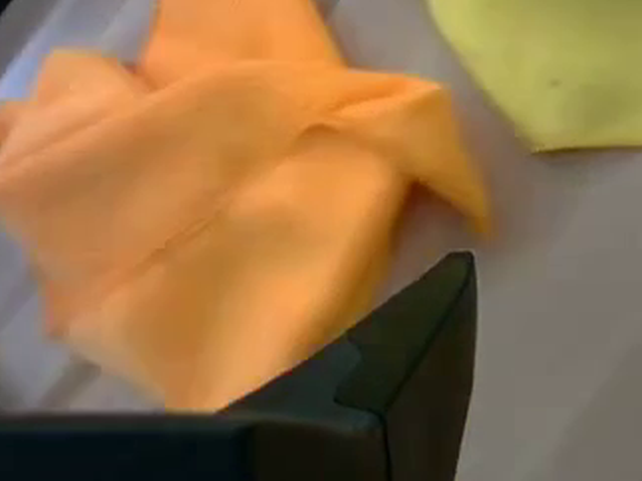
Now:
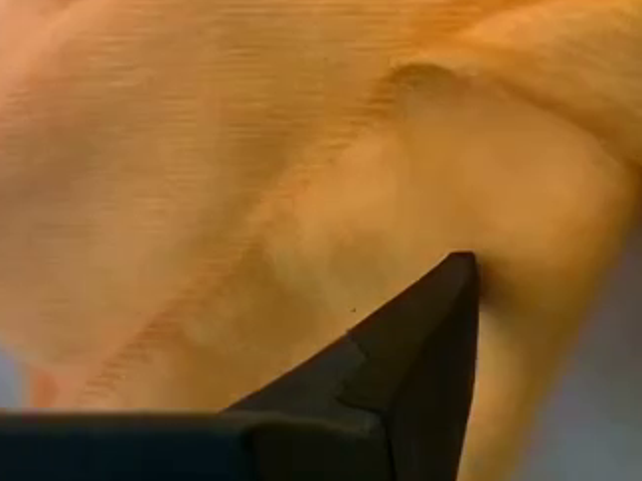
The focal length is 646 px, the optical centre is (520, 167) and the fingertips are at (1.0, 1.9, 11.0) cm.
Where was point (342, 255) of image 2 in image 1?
[266, 218]
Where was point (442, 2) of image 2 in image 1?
[332, 101]
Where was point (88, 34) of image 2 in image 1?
[159, 106]
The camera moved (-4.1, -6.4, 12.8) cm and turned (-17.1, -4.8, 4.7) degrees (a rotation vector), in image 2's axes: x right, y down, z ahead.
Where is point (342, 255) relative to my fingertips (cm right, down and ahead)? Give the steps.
Match in image 1: (266, 218)
Lens distortion: small
Corrected for the turn = (266, 218) rotated by (17.1, 4.8, -4.7) degrees = (320, 43)
Disparity in y = 43 − 255 = -212 px
Pixels from centre = 43 − 167 = -124 px
Depth = (focal length × move down − pixels from centre × move ahead) / disparity = (646 × (-6.4) − (-124) × 12.8) / (-212) = (-4134.4 − (-1587.2)) / (-212) = -2547.2 / (-212) = 12.0 cm
Right of the camera = (x − centre x) × depth / focal length = (342 − 520) × 12.0 / 646 = -3.3 cm
Down from the camera = (y − centre y) × depth / focal length = (255 − 167) × 12.0 / 646 = 1.6 cm
From the fingertips = (right, down, depth) − fingertips = (-3.3, 1.6, 12.0) − (1.0, 1.9, 11.0) = (-4.3, -0.3, 1.0) cm
Between the fingers? maybe
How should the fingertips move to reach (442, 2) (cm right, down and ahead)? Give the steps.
Match in image 1: (332, 101)
Lens distortion: small
Corrected for the turn = (332, 101) rotated by (17.1, 4.8, -4.7) degrees = (365, -87)
Disparity in y = -87 − 2 = -89 px
Pixels from centre = -87 − 167 = -254 px
Depth = (focal length × move down − pixels from centre × move ahead) / disparity = (646 × (-6.4) − (-254) × 12.8) / (-89) = (-4134.4 − (-3251.2)) / (-89) = -883.2 / (-89) = 9.9 cm
Right of the camera = (x − centre x) × depth / focal length = (442 − 520) × 9.9 / 646 = -1.2 cm
Down from the camera = (y − centre y) × depth / focal length = (2 − 167) × 9.9 / 646 = -2.5 cm
From the fingertips = (right, down, depth) − fingertips = (-1.2, -2.5, 9.9) − (1.0, 1.9, 11.0) = (-2.2, -4.4, -1.1) cm
Between the fingers? no
